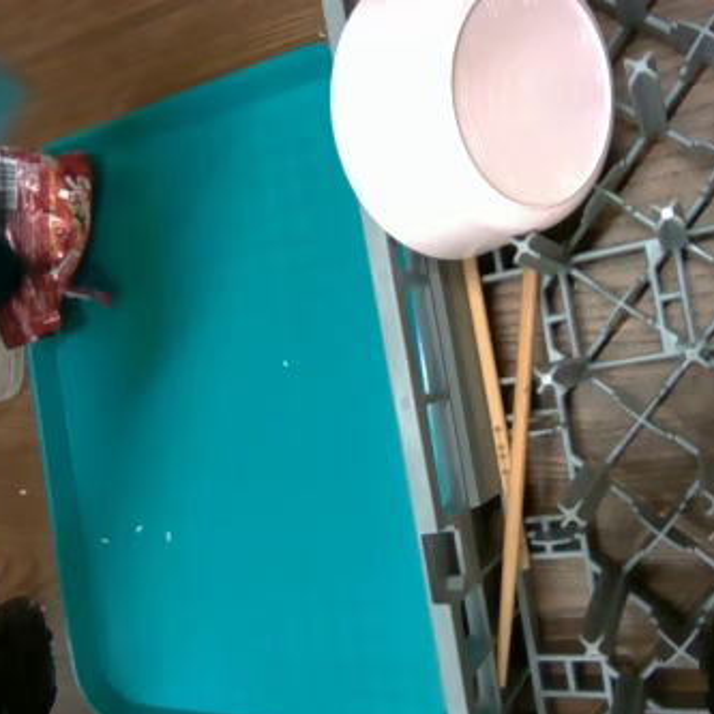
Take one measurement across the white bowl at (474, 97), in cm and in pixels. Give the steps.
Real size ≈ 10.6 cm
Edges: (335, 128), (610, 128)
Size in pixels = 610 - 335 = 275 px
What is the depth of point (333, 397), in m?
0.407
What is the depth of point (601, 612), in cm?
31.2
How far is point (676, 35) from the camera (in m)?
0.312
